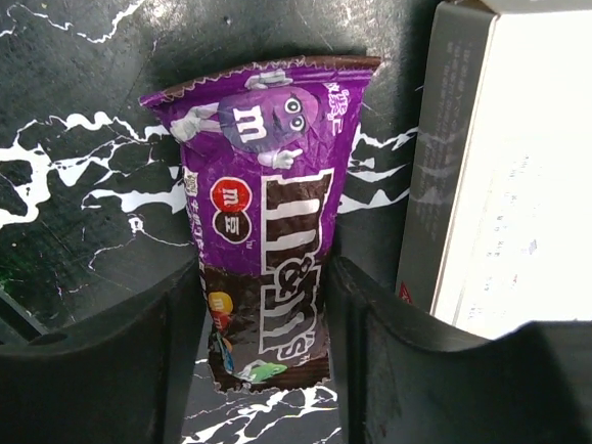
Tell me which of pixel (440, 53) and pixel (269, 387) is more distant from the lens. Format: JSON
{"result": "pixel (269, 387)"}
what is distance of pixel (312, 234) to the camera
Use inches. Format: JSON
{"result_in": 5}
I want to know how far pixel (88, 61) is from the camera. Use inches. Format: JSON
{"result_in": 4}
